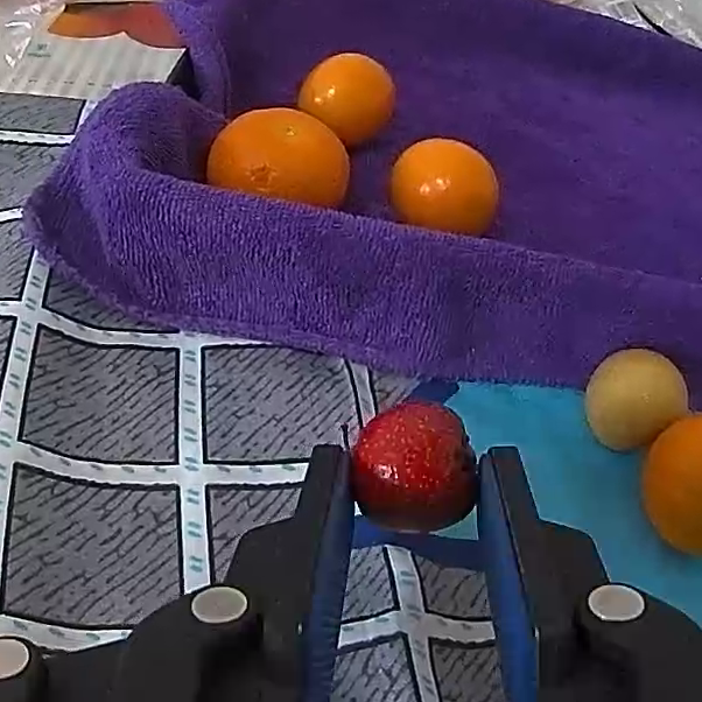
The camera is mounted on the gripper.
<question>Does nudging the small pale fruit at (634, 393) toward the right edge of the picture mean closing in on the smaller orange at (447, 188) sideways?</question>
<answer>no</answer>
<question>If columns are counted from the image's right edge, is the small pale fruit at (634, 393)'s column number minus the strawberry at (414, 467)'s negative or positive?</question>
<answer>negative</answer>
